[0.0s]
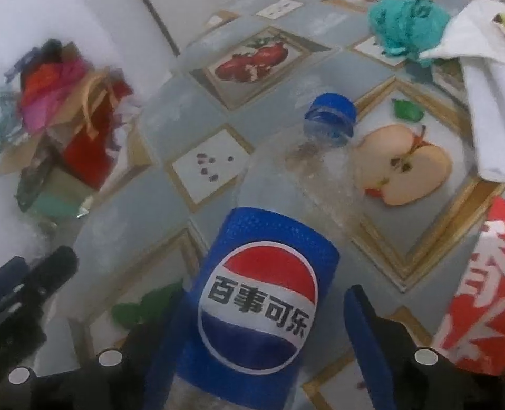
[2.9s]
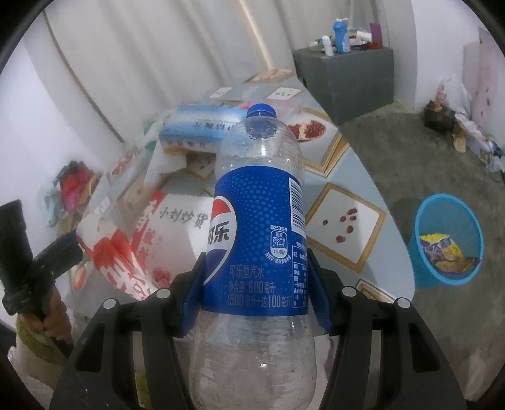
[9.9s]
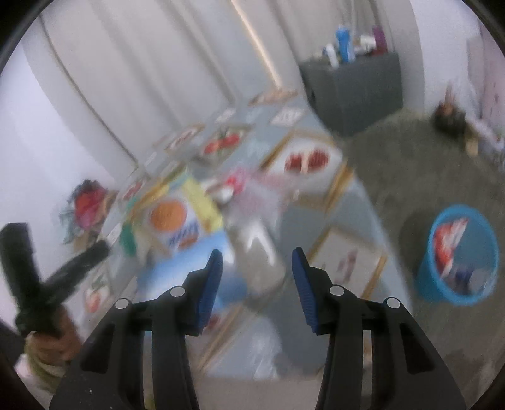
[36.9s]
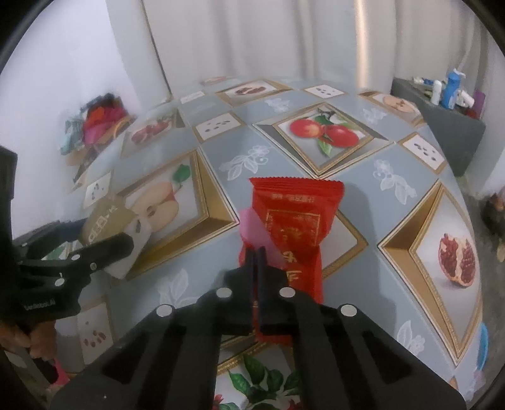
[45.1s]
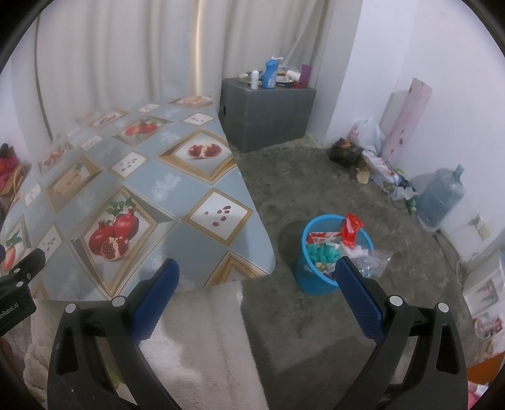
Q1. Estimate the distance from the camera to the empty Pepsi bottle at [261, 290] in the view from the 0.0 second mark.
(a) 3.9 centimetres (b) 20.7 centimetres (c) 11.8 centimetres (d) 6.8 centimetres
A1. (c)

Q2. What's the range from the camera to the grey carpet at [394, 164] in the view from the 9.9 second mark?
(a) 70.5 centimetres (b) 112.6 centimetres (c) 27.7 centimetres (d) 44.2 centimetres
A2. (a)

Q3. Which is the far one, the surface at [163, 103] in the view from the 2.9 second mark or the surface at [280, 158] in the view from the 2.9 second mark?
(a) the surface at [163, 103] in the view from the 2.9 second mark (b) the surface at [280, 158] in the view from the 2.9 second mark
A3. (a)

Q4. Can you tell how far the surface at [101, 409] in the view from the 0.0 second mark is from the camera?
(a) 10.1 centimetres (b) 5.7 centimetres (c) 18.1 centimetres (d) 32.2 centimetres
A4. (b)

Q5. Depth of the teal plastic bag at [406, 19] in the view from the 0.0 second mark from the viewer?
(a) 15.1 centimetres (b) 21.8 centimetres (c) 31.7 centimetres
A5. (b)

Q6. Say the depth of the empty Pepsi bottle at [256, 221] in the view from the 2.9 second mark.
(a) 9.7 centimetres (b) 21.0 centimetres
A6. (a)

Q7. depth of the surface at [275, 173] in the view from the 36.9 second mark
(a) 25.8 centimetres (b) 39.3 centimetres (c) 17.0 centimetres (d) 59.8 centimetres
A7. (c)

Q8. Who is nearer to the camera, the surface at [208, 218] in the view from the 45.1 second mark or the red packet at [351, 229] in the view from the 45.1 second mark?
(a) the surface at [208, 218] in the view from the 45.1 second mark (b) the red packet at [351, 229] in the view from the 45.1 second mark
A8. (a)

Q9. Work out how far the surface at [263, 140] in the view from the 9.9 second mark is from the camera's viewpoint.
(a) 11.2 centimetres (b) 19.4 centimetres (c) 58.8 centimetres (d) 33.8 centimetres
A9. (d)

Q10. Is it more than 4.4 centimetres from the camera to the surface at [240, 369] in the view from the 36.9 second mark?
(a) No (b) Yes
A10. (b)

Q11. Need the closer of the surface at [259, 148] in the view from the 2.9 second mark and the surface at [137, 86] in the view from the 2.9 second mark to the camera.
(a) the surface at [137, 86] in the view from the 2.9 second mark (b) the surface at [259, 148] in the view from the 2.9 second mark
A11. (b)

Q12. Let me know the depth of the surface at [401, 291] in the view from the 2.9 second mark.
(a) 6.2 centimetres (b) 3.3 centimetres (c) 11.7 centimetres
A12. (c)

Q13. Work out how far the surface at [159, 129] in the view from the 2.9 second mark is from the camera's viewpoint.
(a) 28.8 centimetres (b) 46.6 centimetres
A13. (a)

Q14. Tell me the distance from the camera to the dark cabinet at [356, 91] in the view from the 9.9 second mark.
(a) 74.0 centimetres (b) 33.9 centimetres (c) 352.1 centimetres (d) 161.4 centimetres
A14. (a)

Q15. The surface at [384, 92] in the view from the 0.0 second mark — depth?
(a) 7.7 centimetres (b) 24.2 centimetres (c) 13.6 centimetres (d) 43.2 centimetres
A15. (b)

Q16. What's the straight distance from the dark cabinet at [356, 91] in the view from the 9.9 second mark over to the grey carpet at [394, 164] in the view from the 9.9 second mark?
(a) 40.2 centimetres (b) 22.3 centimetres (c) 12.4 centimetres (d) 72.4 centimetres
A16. (a)

